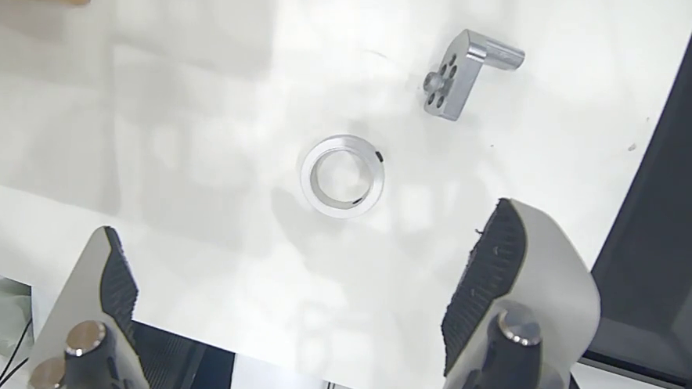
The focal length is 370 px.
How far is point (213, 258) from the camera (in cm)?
27.1
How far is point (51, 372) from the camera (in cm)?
7.7
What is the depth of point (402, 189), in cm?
22.3
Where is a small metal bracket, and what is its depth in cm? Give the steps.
Position in the image: (445, 86)
Endpoints: (424, 105), (498, 41)
Size in the image = sqrt((498 - 424)**2 + (105 - 41)**2) = 98 px
Physical size ~ 4.6 cm
Depth = focal length * physical size / size in the image = 370 * 4.6 / 98 = 17.4 cm
